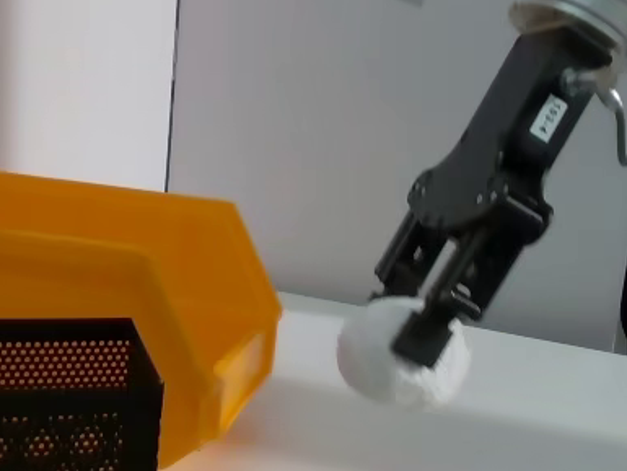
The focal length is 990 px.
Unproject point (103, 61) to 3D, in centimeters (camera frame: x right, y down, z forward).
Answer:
(-15.5, -12.9, 74.5)

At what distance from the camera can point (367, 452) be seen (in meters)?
0.533

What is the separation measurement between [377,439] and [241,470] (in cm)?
8.7

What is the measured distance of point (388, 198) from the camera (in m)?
0.814

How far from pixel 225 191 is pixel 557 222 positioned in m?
0.280

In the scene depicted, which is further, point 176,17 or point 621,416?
point 176,17

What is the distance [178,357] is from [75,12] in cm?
35.1

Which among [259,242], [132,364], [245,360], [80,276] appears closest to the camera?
[132,364]

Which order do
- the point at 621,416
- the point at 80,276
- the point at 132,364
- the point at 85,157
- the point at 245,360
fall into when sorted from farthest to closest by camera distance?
the point at 85,157 > the point at 621,416 > the point at 245,360 > the point at 80,276 > the point at 132,364

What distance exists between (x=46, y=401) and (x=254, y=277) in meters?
0.261

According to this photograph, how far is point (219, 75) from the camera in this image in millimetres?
836

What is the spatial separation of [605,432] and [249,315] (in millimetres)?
225

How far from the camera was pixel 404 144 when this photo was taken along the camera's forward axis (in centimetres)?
80.2

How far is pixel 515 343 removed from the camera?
2.452 ft

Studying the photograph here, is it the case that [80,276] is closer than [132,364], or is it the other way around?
[132,364]

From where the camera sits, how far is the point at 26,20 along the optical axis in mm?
652

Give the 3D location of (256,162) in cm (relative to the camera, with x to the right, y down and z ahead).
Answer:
(-4.8, -6.2, 84.1)

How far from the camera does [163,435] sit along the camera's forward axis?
1.480 ft

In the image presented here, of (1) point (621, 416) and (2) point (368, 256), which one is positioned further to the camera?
(2) point (368, 256)

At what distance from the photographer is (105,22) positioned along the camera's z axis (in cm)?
73.8

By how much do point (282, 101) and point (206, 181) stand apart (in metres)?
0.099

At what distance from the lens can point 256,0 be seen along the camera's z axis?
0.815 m

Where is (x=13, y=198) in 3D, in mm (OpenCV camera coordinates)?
(-170, -21, 575)
